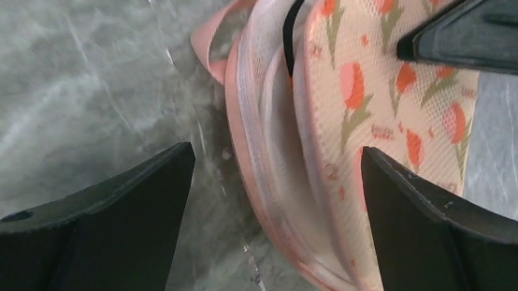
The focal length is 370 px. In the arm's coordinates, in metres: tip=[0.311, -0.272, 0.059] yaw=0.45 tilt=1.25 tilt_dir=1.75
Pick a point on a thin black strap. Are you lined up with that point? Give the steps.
Thin black strap: pixel (290, 20)
Going straight down, the gripper lands at: (270, 153)
Error right in the image ≈ 0.014 m
Error up in the image ≈ 0.070 m
Image right, in the arm's axes = (cos(yaw), sin(yaw)) = (cos(0.45), sin(0.45)) = (0.900, 0.435)
Image up, in the arm's axes = (-sin(yaw), cos(yaw)) = (-0.435, 0.900)
Move = error right × image right + error up × image up = 0.014 × (0.900, 0.435) + 0.070 × (-0.435, 0.900) = (-0.018, 0.069) m
New position = tip + move = (0.311, -0.272) + (-0.018, 0.069) = (0.293, -0.203) m
Length of the move = √((-0.018)² + 0.069²) = 0.071 m
Lined up (within 0.02 m)? 0.071 ≥ 0.02, so no
